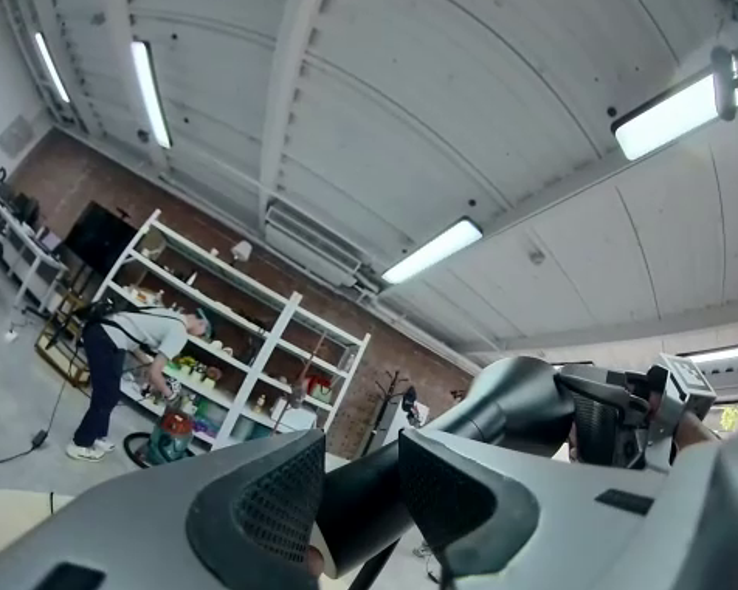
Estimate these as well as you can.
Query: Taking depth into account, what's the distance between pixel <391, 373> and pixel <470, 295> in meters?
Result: 1.7
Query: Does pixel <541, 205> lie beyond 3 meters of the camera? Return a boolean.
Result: False
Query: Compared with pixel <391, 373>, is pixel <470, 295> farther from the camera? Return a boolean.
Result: False
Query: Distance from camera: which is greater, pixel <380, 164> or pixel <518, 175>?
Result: pixel <380, 164>
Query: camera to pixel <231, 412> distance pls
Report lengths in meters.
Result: 1.9
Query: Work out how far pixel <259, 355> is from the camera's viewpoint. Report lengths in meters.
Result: 2.2
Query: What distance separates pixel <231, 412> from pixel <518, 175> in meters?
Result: 3.2
